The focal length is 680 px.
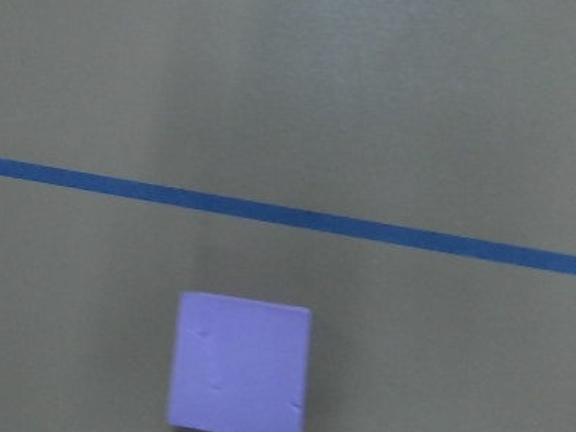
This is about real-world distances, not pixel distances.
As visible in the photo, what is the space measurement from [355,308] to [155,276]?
4.42 inches

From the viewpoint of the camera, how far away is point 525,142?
1.261 ft

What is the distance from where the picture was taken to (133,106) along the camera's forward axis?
38.9cm

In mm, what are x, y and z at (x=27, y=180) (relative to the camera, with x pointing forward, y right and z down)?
(385, -152, -21)

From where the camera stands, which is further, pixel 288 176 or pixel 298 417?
pixel 288 176

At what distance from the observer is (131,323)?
0.38m

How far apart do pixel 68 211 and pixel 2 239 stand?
0.04 m

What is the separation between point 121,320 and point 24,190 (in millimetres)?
96

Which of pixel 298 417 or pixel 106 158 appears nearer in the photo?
pixel 298 417

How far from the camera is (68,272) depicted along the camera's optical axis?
1.245 feet

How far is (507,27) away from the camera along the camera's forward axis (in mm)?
391

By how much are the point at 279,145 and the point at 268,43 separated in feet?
0.20

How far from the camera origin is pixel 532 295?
37.6 centimetres

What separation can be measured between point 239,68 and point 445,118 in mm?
119

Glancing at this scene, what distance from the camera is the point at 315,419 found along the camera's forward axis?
0.37m

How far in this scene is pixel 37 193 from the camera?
384 millimetres

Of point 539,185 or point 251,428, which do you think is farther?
point 539,185

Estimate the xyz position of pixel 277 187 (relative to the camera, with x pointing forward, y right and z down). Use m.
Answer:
(0.383, -0.006, -0.016)

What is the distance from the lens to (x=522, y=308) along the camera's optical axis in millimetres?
375

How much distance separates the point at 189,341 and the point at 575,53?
26.2 centimetres

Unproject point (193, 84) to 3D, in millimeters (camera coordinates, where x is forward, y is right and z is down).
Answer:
(390, -55, -76)
